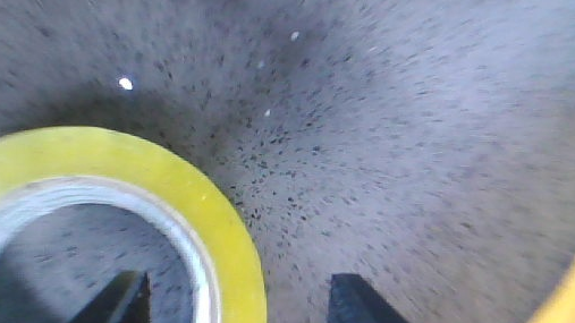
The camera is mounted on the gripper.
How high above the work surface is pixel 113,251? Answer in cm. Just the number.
0.0
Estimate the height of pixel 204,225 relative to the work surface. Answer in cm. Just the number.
4.0
